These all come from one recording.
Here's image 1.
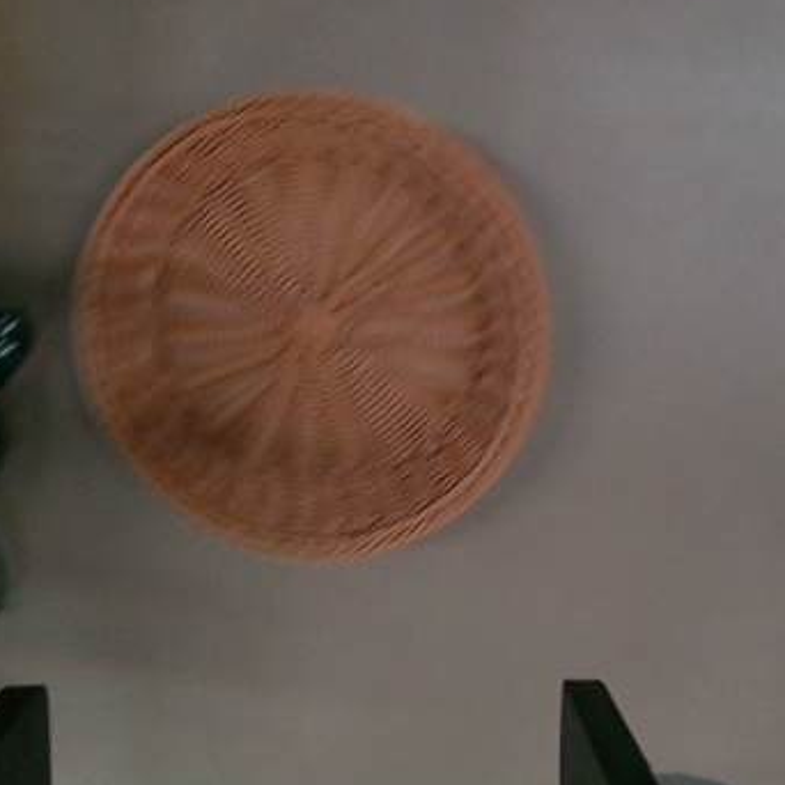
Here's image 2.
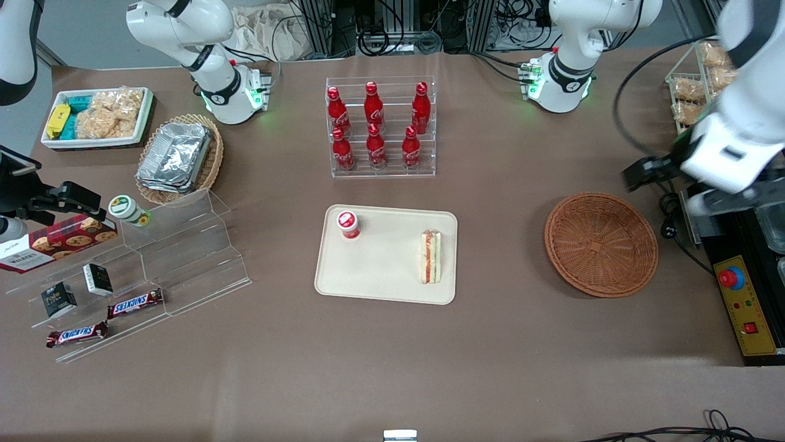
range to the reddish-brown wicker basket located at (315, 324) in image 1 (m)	0.58
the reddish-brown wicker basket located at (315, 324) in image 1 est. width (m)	0.29
